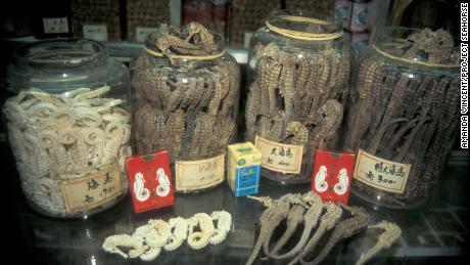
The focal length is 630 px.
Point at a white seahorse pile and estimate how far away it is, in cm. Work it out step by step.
Position in the image: (172, 235)
Opposite edges: (104, 249), (231, 223)
Size in the image = sqrt((231 - 104)^2 + (249 - 223)^2) = 130 px
Real size: about 19.8 cm
Distance from the camera = focal length * real size / size in the image = 630 * 19.8 / 130 = 96.0 cm
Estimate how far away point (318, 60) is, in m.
0.991
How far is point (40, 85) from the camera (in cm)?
93.7
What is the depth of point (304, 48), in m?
1.013
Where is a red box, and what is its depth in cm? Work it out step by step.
Position in the image: (150, 181)
Opposite edges: (148, 155), (152, 209)
Size in the image = sqrt((152 - 148)^2 + (209 - 155)^2) = 54 px
Real size: about 8.5 cm
Distance from the camera = focal length * real size / size in the image = 630 * 8.5 / 54 = 99.2 cm
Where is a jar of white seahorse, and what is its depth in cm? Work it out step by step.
Position in the image: (69, 125)
Opposite edges: (61, 39), (78, 215)
Size in the image = sqrt((78 - 61)^2 + (215 - 39)^2) = 177 px
Real size: about 26.5 cm
Distance from the camera = focal length * real size / size in the image = 630 * 26.5 / 177 = 94.3 cm
